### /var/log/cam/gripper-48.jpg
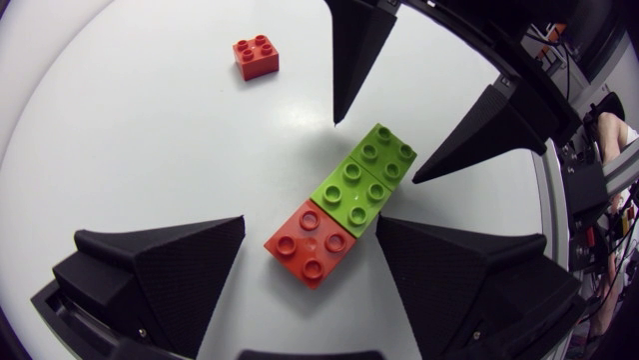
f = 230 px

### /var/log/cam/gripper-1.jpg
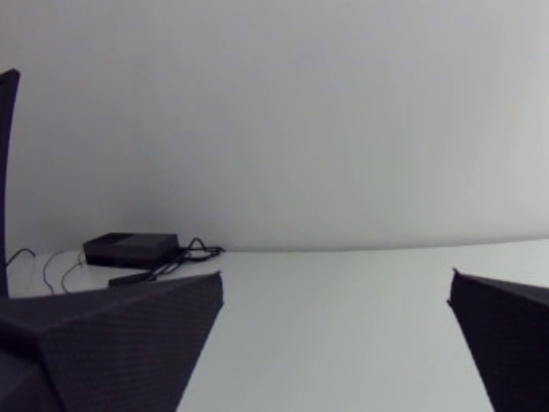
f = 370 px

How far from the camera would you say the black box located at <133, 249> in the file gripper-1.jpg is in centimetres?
~79.5 centimetres

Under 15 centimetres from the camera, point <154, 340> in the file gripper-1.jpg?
yep

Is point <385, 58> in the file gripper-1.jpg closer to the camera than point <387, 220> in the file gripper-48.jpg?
nope

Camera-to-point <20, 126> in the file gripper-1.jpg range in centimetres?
~101.1 centimetres

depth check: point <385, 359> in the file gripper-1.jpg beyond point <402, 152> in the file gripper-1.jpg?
nope

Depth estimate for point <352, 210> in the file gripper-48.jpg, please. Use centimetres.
~10.3 centimetres

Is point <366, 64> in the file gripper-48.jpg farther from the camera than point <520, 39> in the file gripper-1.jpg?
nope

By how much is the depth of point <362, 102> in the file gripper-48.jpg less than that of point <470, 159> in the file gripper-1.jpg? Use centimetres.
49.8 centimetres

